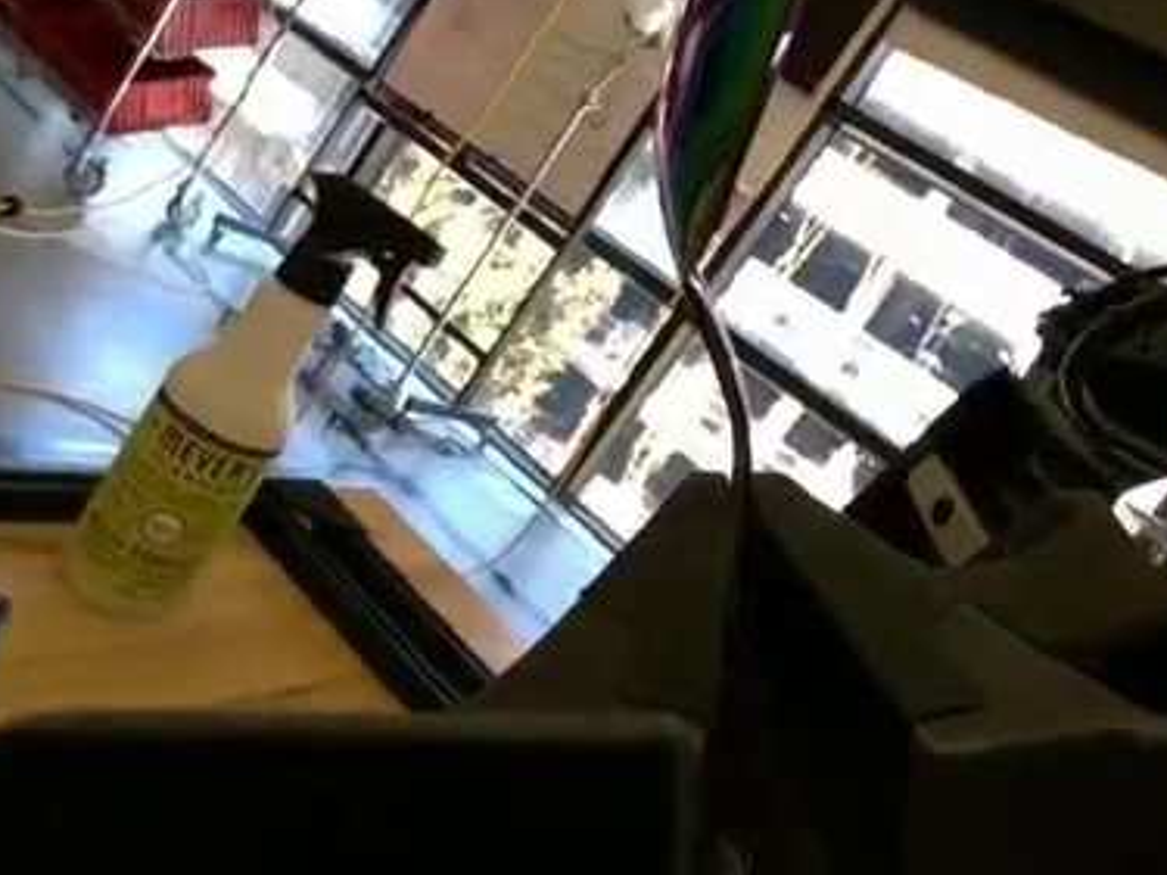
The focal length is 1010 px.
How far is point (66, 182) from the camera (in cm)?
330.1
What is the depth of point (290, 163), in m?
3.61
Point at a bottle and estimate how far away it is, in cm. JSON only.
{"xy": [178, 487], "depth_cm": 50.3}
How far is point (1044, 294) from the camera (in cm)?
302.9
